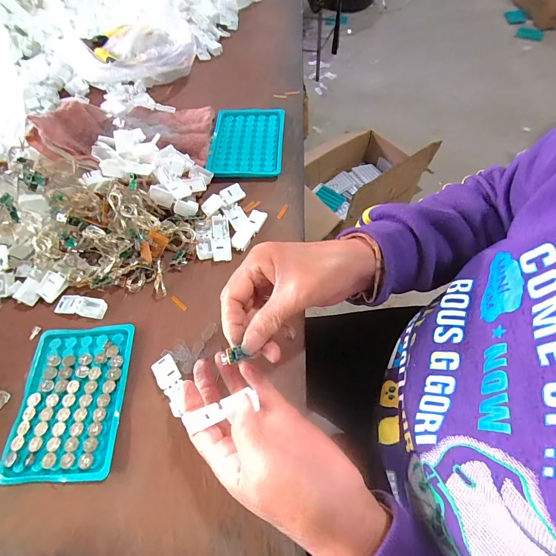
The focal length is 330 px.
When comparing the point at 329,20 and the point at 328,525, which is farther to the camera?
the point at 329,20

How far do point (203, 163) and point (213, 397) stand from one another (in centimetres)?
29.0

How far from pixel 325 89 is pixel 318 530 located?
5.936 feet

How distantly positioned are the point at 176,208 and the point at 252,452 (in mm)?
272

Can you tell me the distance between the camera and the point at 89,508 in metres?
0.259

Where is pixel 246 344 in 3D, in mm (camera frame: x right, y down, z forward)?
(-22, 46, 227)

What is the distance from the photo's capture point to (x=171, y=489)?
26.2 cm

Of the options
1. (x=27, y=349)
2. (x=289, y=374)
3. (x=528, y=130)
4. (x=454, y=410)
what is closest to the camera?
(x=454, y=410)

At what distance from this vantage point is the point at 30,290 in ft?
1.129

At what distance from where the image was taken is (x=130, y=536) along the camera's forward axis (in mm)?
246

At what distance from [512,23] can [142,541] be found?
285.8 cm

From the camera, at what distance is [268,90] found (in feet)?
1.726

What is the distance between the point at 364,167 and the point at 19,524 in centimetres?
134.9

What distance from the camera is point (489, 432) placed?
0.597 feet

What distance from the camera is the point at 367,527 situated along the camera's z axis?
0.191m

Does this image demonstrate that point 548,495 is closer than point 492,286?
Yes

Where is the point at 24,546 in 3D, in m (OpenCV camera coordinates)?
(-0.194, 0.205, 0.251)

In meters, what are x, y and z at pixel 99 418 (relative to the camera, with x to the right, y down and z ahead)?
(-0.154, 0.121, 0.282)

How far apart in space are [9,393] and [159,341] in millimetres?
146

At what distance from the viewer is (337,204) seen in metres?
1.261

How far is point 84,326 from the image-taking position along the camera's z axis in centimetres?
33.6

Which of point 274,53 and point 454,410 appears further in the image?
point 274,53

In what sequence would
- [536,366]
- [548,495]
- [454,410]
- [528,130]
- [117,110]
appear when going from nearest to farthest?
[548,495] < [536,366] < [454,410] < [117,110] < [528,130]
